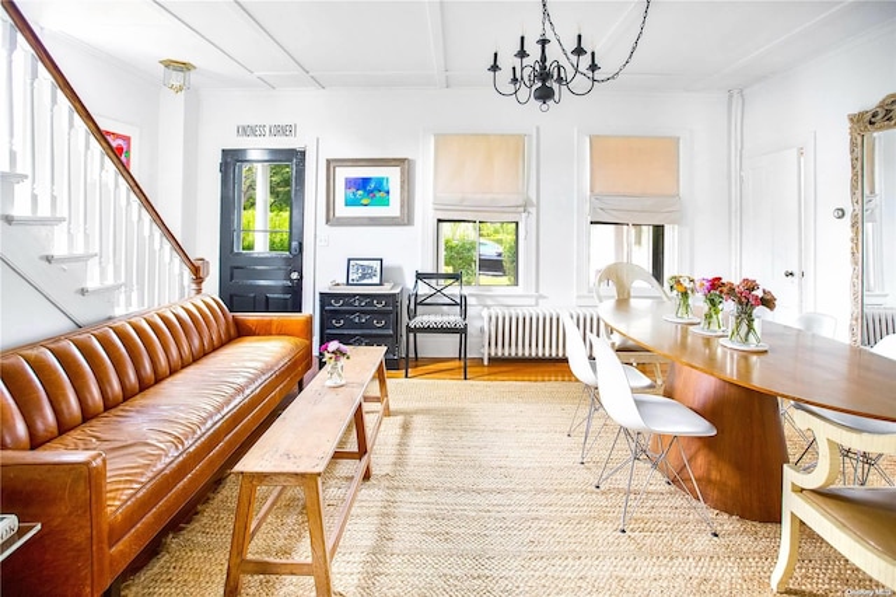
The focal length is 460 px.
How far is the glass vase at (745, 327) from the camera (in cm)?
224.2
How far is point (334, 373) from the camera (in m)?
2.451
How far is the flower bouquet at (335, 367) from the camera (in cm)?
247.7
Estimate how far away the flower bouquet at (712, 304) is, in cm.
247.6
